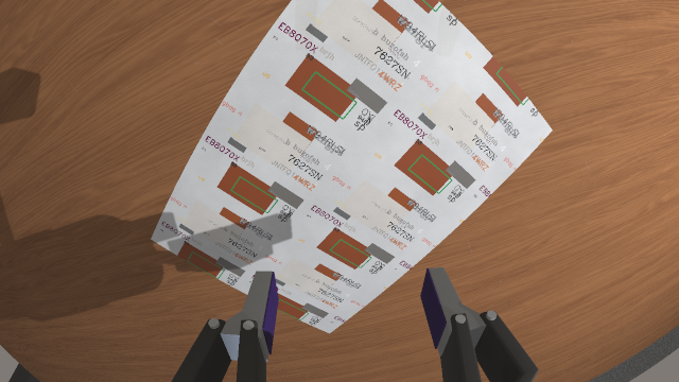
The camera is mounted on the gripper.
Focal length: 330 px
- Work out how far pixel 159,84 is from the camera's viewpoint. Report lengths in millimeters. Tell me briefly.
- Pixel 159,84 lies at roughly 202 mm from the camera.
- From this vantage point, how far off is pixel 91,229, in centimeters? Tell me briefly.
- Pixel 91,229 appears at a camera distance of 26.5 cm.
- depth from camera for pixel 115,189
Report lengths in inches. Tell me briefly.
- Pixel 115,189 lies at roughly 9.6 in from the camera.
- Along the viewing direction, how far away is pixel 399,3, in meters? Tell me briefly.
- Along the camera's viewing axis, pixel 399,3 is 0.182 m out.
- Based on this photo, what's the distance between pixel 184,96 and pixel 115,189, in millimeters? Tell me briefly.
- Taking depth into account, pixel 184,96 and pixel 115,189 are 115 mm apart.
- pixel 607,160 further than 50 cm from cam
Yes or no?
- no
